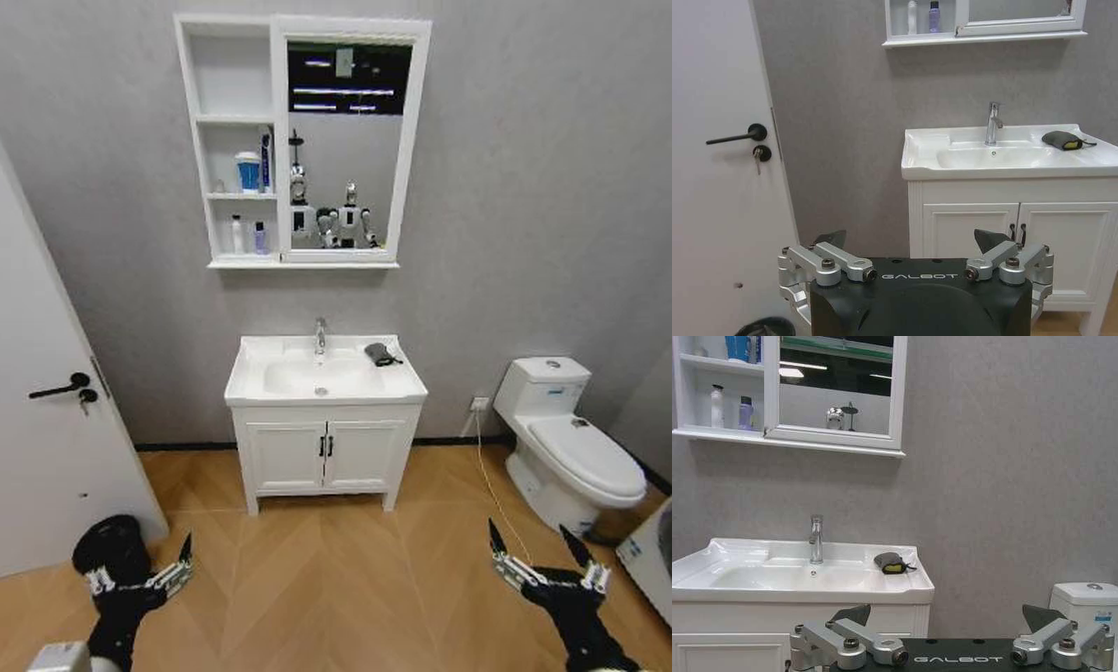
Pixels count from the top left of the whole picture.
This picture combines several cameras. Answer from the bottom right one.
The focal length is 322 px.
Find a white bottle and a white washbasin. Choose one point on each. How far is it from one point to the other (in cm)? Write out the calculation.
White bottle: pixel (716, 406), depth ≈ 111.5 cm
White washbasin: pixel (722, 575), depth ≈ 108.9 cm
Difference across the image ≈ 59.0 cm
Depth difference = 111.5 - 108.9 = 2.6 cm
Straight-line distance = √(difference across the image² + depth difference²) = √(59.0² + 2.6²) = 59.1 cm
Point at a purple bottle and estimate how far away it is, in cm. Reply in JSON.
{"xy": [745, 413], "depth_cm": 113.7}
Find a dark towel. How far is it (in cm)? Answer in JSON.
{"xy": [891, 562], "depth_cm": 120.0}
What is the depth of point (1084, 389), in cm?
140.7
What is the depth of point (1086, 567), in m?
1.557
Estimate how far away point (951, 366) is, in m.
1.292
